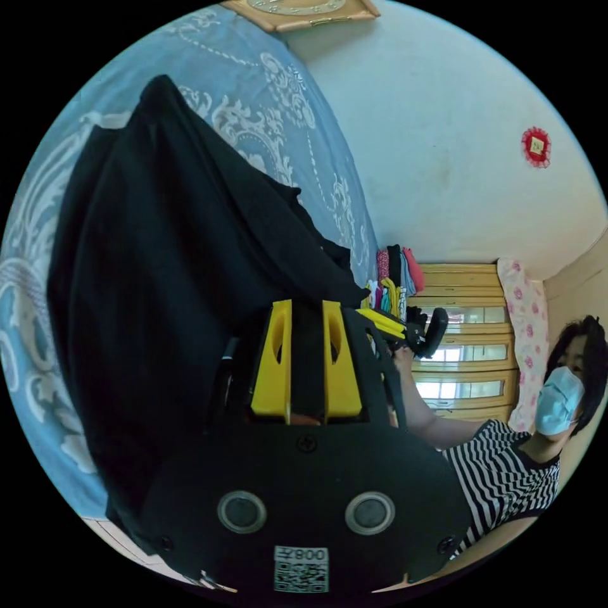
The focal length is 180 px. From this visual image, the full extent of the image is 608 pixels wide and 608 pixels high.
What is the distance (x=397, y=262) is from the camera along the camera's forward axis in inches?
67.91

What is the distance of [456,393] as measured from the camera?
5.992 ft

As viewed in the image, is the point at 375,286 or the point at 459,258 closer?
the point at 375,286

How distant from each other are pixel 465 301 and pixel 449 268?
53.3cm

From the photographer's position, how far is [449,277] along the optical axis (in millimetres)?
2023

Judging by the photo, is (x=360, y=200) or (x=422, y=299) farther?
(x=422, y=299)

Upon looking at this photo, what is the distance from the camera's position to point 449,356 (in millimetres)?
1951

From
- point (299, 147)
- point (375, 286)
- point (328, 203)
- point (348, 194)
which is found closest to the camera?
point (299, 147)

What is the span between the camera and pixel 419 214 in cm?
136.0

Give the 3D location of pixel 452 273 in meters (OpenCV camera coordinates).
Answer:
(2.069, -0.486, 2.010)

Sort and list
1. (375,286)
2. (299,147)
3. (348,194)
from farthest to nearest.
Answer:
1. (375,286)
2. (348,194)
3. (299,147)

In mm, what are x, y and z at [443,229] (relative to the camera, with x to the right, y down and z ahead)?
(1463, -846, 1476)

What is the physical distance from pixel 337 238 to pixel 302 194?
269 mm

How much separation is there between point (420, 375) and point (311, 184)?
259.6 centimetres

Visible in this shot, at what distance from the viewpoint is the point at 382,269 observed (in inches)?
70.40

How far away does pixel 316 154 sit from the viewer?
1.466 ft

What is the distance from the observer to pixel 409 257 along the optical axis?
1707 millimetres

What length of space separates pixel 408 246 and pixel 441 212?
704 millimetres

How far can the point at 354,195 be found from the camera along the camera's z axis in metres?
0.912

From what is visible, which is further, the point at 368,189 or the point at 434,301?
the point at 434,301

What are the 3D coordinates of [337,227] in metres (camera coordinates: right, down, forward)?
(0.113, -0.299, 0.618)

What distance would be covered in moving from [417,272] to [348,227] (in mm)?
1369

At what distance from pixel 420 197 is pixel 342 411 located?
1.741 metres
